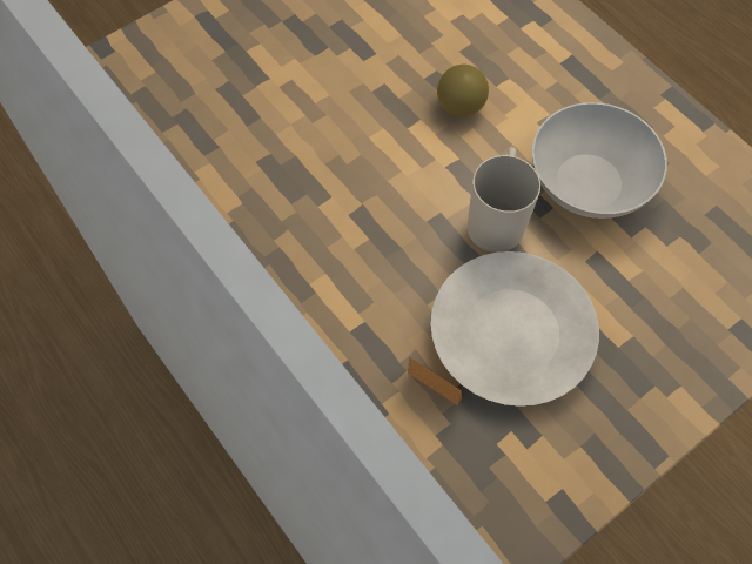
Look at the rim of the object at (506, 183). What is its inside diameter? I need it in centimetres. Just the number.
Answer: 7.3
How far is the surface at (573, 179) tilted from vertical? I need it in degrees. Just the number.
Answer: 90
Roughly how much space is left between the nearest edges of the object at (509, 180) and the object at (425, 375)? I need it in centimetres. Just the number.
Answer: 17.6
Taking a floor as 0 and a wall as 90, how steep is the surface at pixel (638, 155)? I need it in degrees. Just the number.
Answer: 51
